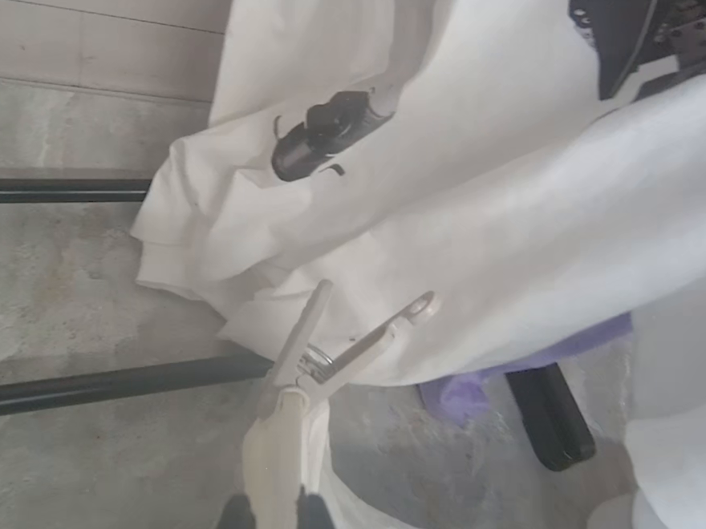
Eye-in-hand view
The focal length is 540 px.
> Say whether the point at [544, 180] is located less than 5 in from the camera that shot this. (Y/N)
N
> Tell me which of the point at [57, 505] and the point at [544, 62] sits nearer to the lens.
That's the point at [544, 62].
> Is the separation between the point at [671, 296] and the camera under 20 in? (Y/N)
Y
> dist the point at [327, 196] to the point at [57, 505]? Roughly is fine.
Straight line: 10 in.
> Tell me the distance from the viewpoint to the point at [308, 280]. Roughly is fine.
Close to 15 in.
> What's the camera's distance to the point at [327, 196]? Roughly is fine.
Roughly 16 in from the viewpoint.
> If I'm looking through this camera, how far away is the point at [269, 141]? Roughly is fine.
The depth is 15 in.
